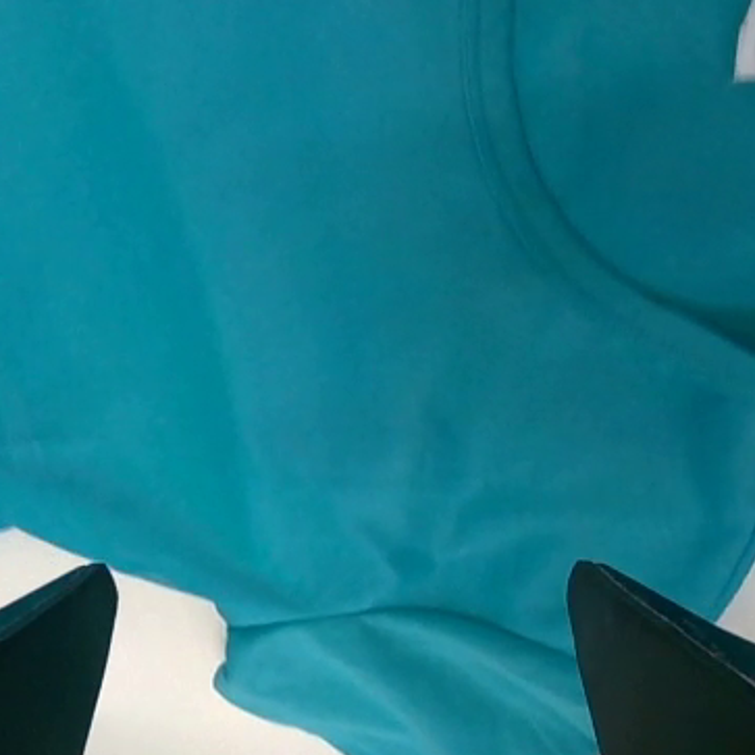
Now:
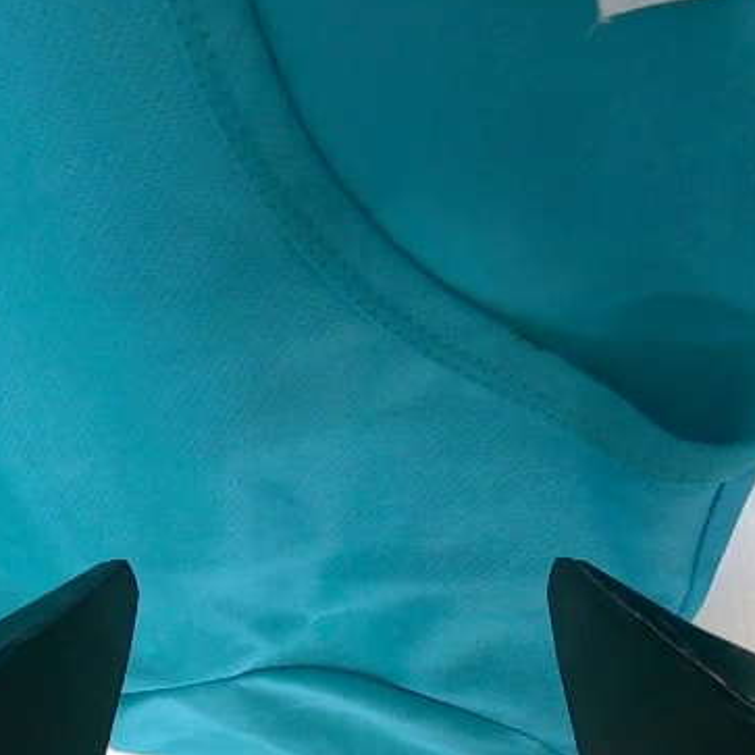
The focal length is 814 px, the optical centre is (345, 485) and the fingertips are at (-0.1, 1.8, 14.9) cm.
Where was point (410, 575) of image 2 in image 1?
[530, 514]
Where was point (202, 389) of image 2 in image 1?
[410, 324]
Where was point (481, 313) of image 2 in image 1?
[623, 280]
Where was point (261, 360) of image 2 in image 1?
[458, 301]
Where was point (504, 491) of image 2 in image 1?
[618, 430]
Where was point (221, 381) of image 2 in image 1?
[426, 317]
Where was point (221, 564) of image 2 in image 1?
[380, 492]
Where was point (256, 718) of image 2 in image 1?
[371, 652]
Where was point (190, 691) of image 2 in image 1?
[319, 622]
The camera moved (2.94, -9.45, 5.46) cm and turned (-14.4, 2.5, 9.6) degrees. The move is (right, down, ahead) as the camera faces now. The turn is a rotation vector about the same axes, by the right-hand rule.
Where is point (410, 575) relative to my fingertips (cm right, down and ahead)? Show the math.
In image 1: (530, 514)
Lens distortion: small
Corrected for the turn = (530, 514) rotated by (14.4, -2.5, -9.6) degrees = (482, 279)
Parallax in y = 279 - 575 = -296 px
Pixels from centre = 279 - 485 = -206 px
Depth = (focal length · move down - pixels from centre · move ahead) / parallax = (814 · (-9.45) - (-206) · 5.46) / (-296) = (-7692.3 - (-1124.76)) / (-296) = -6567.54 / (-296) = 22.2 cm
Right of the camera = (x - centre x) · depth / focal length = (410 - 345) · 22.2 / 814 = 1.8 cm
Down from the camera = (y - centre y) · depth / focal length = (575 - 485) · 22.2 / 814 = 2.5 cm
Offset = (right, down, depth) - fingertips = (1.8, 2.5, 22.2) - (-0.1, 1.8, 14.9) = (1.9, 0.7, 7.3) cm
Between the fingers? no
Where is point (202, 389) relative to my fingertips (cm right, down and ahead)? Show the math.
In image 1: (410, 324)
Lens distortion: small
Corrected for the turn = (410, 324) rotated by (14.4, -2.5, -9.6) degrees = (330, 90)
Parallax in y = 90 - 389 = -299 px
Pixels from centre = 90 - 485 = -395 px
Depth = (focal length · move down - pixels from centre · move ahead) / parallax = (814 · (-9.45) - (-395) · 5.46) / (-299) = (-7692.3 - (-2156.7)) / (-299) = -5535.6 / (-299) = 18.5 cm
Right of the camera = (x - centre x) · depth / focal length = (202 - 345) · 18.5 / 814 = -3.2 cm
Down from the camera = (y - centre y) · depth / focal length = (389 - 485) · 18.5 / 814 = -2.2 cm
Offset = (right, down, depth) - fingertips = (-3.2, -2.2, 18.5) - (-0.1, 1.8, 14.9) = (-3.1, -4.0, 3.6) cm
Between the fingers? no
